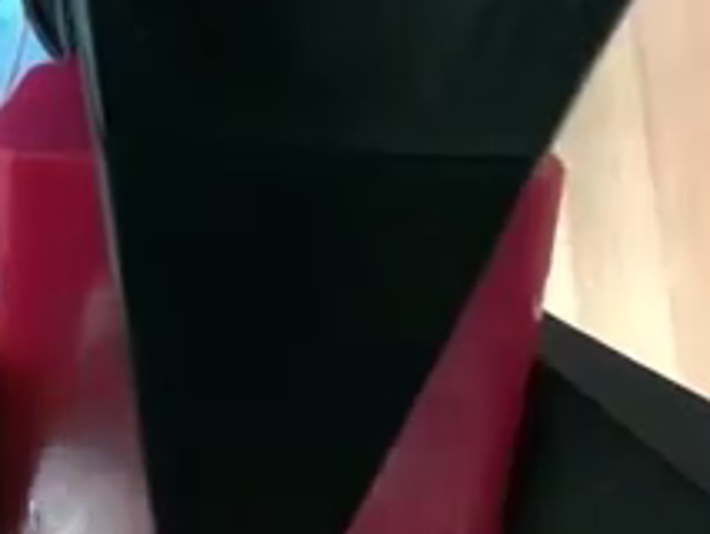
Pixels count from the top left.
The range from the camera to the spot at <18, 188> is 8.2 centimeters.
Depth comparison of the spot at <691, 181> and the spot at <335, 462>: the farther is the spot at <691, 181>.
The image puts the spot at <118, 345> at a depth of 8.8 centimeters.
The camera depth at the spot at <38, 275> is 8.5 centimeters.
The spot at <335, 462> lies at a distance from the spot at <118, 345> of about 2.0 centimeters.
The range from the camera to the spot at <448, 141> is 7.1 centimeters.
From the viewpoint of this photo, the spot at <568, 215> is 40.3 centimeters away.
